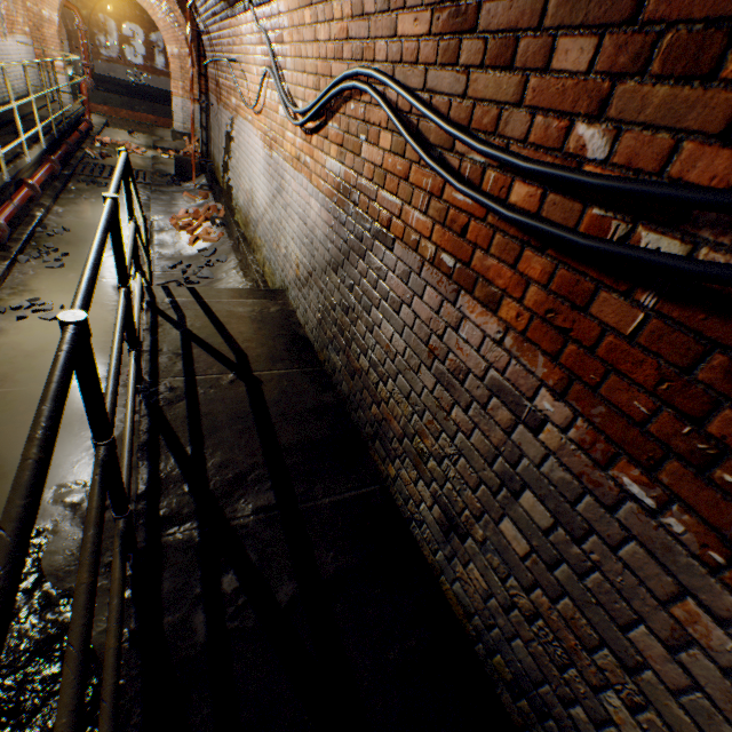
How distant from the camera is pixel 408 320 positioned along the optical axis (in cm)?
199

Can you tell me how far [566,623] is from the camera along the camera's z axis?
127 cm

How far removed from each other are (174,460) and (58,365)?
144cm

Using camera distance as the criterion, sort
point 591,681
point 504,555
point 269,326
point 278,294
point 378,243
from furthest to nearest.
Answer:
1. point 278,294
2. point 269,326
3. point 378,243
4. point 504,555
5. point 591,681

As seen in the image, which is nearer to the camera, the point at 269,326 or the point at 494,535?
the point at 494,535

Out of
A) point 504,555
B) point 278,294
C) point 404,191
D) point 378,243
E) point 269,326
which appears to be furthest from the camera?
point 278,294

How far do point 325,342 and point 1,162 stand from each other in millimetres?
5847

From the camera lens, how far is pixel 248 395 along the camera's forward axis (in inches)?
108

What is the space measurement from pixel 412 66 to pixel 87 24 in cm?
3142

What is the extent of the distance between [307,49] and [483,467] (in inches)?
128

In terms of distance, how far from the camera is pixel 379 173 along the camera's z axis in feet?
6.93

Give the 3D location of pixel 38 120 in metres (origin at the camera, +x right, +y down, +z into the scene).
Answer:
(-6.09, -4.56, 6.80)

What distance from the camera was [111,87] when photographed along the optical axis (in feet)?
74.9

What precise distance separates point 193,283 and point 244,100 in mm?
2562

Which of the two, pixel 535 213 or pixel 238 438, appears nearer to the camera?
pixel 535 213

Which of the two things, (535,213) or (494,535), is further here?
(494,535)

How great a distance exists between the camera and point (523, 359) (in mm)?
1338

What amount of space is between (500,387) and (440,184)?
0.93 metres

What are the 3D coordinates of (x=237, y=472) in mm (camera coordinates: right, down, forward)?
(-770, 640, 2191)

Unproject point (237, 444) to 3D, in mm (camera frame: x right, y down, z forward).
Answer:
(-830, 505, 2361)

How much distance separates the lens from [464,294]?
62.1 inches

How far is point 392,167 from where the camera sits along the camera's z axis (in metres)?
1.98

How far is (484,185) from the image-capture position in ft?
4.61
